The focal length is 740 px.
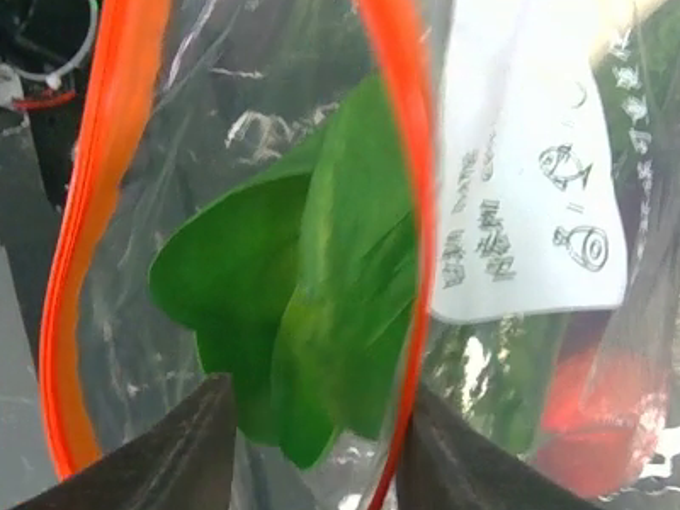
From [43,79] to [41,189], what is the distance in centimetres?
6.3

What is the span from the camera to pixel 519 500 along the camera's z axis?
0.274 feet

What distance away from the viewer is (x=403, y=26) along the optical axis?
0.414 feet

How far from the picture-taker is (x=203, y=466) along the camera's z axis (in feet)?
0.340

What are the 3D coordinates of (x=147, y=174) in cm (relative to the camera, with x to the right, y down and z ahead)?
(-10.8, -4.5, 41.0)

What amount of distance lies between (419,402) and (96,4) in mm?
367

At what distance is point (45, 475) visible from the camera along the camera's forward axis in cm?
42.2

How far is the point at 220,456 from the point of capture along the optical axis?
0.121m

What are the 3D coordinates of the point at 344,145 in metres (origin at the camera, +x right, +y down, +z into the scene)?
(0.001, -0.024, 0.166)

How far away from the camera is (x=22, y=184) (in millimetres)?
436

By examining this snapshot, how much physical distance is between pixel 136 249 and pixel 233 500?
0.150 metres

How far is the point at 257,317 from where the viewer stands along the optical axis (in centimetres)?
18.5

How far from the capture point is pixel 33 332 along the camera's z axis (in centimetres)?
42.7

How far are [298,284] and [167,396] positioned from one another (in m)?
0.252

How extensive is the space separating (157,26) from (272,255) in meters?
0.061

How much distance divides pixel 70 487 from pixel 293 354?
0.313ft

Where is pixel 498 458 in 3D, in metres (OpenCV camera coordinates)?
(0.021, 0.027, 0.098)

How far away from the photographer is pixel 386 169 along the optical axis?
16.1 centimetres
